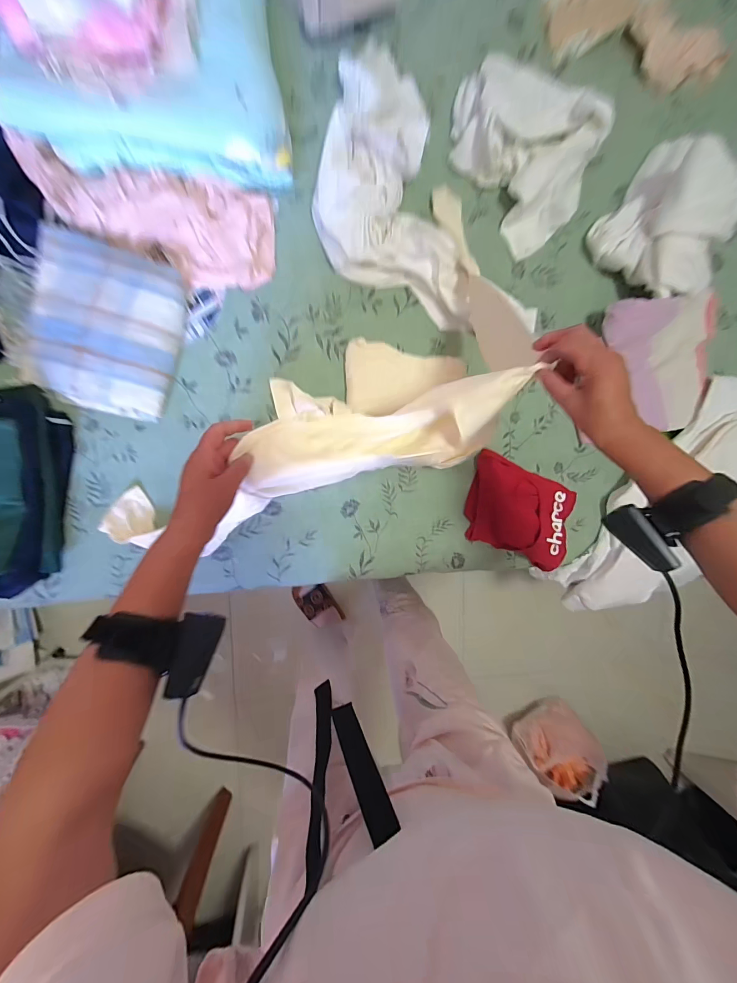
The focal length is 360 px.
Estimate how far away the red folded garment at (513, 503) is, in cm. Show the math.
Opposite edges: (465, 500), (567, 543)
True span: about 23.2 cm
Span in the image = sqrt((567 - 465)^2 + (543 - 500)^2) = 111 px
Distance from the camera = focal length * true span / span in the image = 360 * 23.2 / 111 = 75.2 cm
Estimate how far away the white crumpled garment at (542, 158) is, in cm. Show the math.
Opposite edges: (591, 89), (516, 261)
True span: about 35.2 cm
Span in the image = sqrt((591 - 516)^2 + (261 - 89)^2) = 188 px
Distance from the camera = focal length * true span / span in the image = 360 * 35.2 / 188 = 67.4 cm
